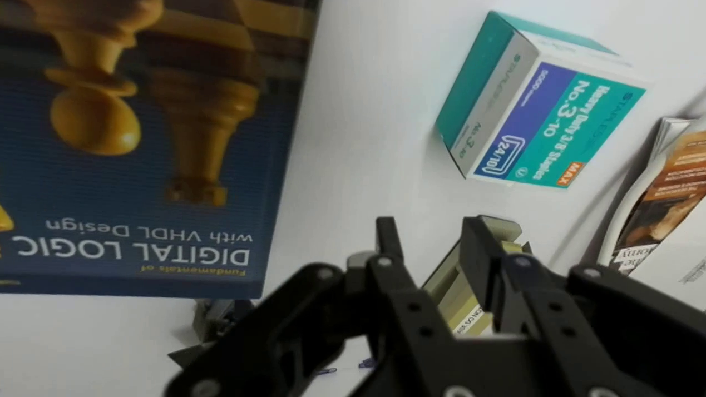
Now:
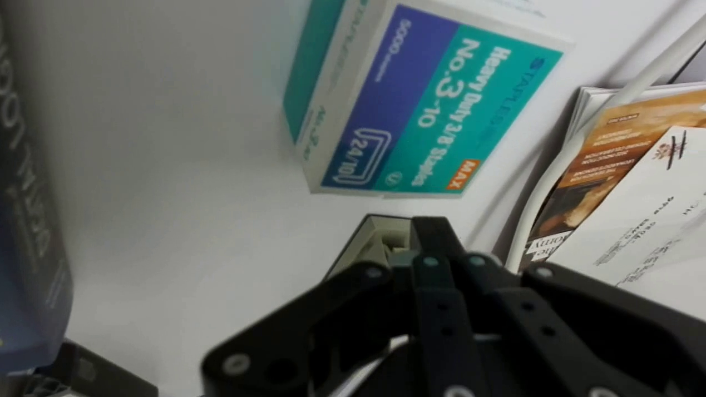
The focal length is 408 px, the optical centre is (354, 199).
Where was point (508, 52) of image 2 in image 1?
[607, 89]
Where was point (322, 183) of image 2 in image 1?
[474, 172]
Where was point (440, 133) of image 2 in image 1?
[557, 141]
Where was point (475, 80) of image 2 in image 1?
[585, 106]
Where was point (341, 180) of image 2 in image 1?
[487, 171]
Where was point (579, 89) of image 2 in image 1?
[661, 119]
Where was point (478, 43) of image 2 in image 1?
[588, 83]
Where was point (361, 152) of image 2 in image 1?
[504, 151]
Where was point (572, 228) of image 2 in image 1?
[657, 241]
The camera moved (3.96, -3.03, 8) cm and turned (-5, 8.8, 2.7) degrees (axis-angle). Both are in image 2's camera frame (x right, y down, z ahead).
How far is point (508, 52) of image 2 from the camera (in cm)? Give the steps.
Match in image 1: (607, 89)
Lens distortion: small
Without the rotation = (607, 89) rotated by (5, -8.8, -2.7) degrees = (527, 50)
Disparity in x = 527 − 508 = 19 px
Pixels from centre = 527 − 354 = 173 px
Depth = (focal length × move right − pixels from centre × move ahead) ÷ disparity = (408 × 3.96 − 173 × 8) ÷ 19 = (1615.68 − 1384) ÷ 19 = 231.68 ÷ 19 = 12.2 cm
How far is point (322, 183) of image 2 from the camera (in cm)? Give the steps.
Match in image 1: (474, 172)
Lens distortion: small
Without the rotation = (474, 172) rotated by (5, -8.8, -2.7) degrees = (407, 133)
Disparity in x = 407 − 322 = 85 px
Pixels from centre = 407 − 354 = 53 px
Depth = (focal length × move right − pixels from centre × move ahead) ÷ disparity = (408 × 3.96 − 53 × 8) ÷ 85 = (1615.68 − 424) ÷ 85 = 1191.68 ÷ 85 = 14.0 cm
